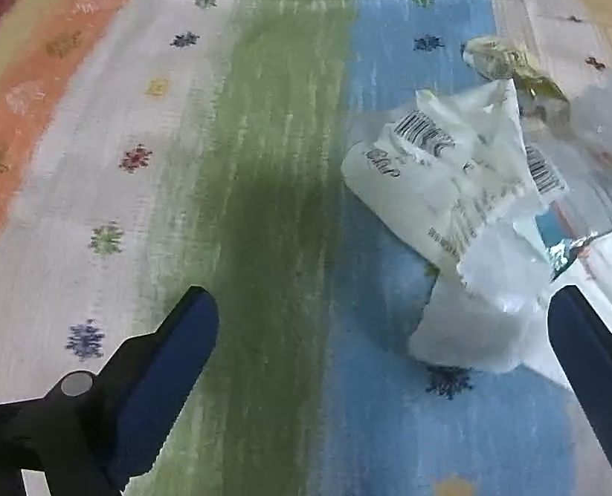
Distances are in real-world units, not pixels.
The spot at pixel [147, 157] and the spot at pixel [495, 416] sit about 24.8 cm from each other.
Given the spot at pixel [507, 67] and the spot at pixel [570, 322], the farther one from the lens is the spot at pixel [507, 67].
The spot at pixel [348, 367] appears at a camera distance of 21.4 cm.
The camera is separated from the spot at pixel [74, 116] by 29.9 cm.
